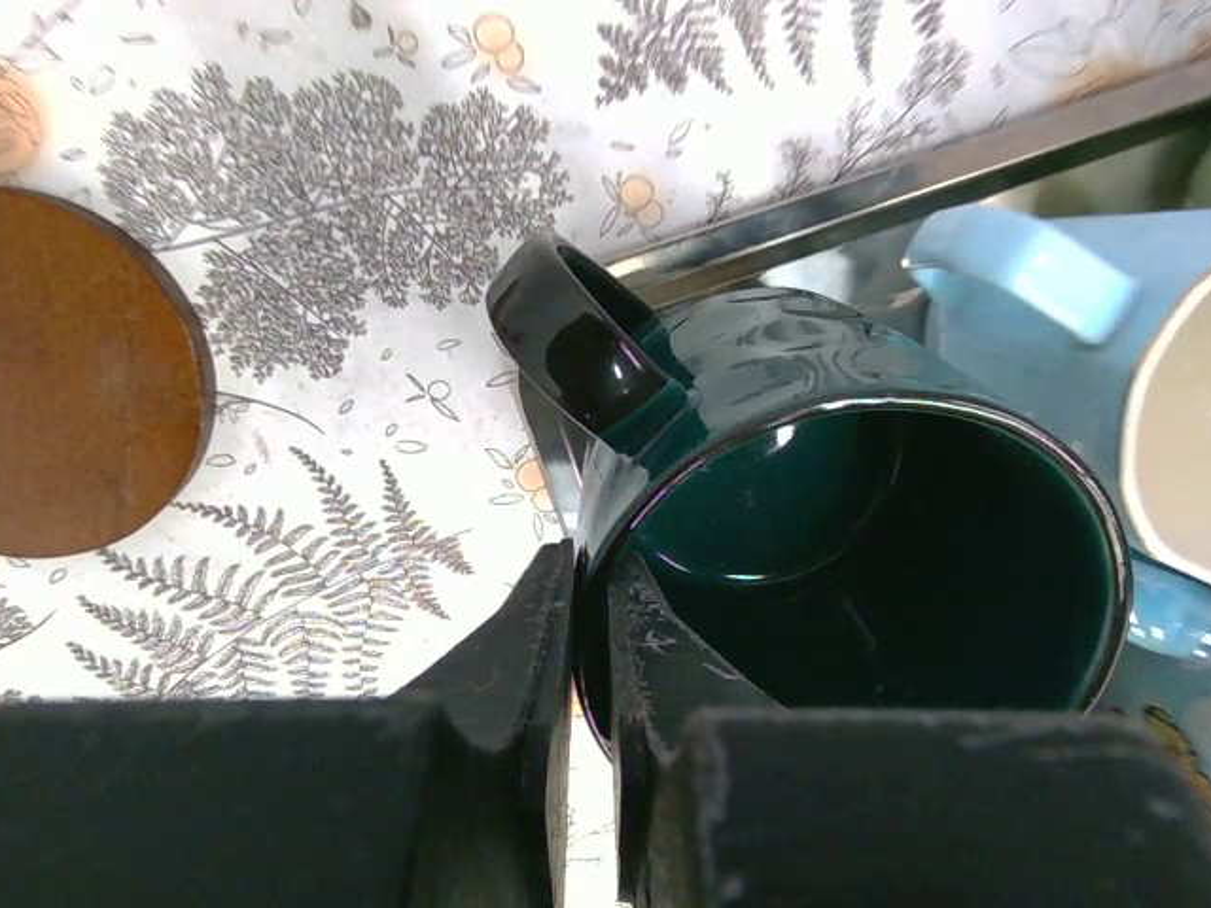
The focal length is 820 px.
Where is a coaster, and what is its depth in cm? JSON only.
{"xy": [6, 379], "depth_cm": 23.2}
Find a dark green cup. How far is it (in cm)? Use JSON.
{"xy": [875, 534], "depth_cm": 19.2}
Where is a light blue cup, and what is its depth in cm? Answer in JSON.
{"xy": [1181, 331], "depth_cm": 16.1}
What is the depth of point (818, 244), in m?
0.25
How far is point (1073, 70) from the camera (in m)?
0.25
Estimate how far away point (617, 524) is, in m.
0.12
